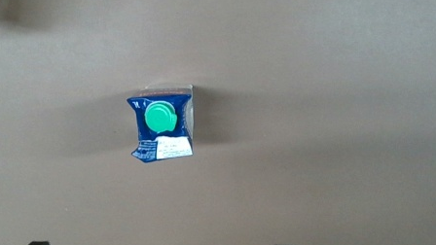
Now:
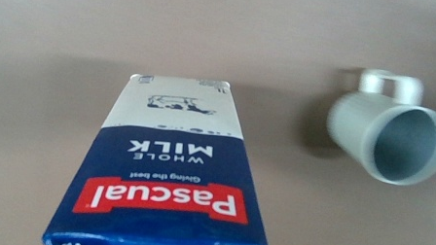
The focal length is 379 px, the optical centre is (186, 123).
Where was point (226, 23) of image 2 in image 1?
[352, 45]
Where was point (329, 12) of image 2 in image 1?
[425, 18]
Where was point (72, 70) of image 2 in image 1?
[249, 106]
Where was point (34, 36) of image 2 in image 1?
[219, 89]
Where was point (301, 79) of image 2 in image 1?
[416, 71]
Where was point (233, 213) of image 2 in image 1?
moved
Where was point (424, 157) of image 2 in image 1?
out of view
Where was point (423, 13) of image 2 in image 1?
out of view
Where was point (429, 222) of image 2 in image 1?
out of view
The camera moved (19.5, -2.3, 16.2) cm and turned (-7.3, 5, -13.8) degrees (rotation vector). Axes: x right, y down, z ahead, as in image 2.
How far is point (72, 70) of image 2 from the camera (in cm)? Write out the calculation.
Match in image 1: (249, 106)
Lens distortion: small
Without the rotation = (249, 106) rotated by (7.3, -5, 13.8) degrees = (224, 70)
Shift in x = 224 - 72 = 152 px
Pixels from centre = 224 - 186 = 38 px
Depth = (focal length * move right - pixels from centre * move ahead) / shift = (379 * 19.5 - 38 * 16.2) / 152 = (7390.5 - 615.6) / 152 = 6774.9 / 152 = 44.6 cm
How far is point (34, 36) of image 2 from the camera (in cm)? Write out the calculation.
Match in image 1: (219, 89)
Lens distortion: small
Without the rotation = (219, 89) rotated by (7.3, -5, 13.8) degrees = (200, 45)
Shift in x = 200 - 34 = 166 px
Pixels from centre = 200 - 186 = 14 px
Depth = (focal length * move right - pixels from centre * move ahead) / shift = (379 * 19.5 - 14 * 16.2) / 166 = (7390.5 - 226.8) / 166 = 7163.7 / 166 = 43.2 cm
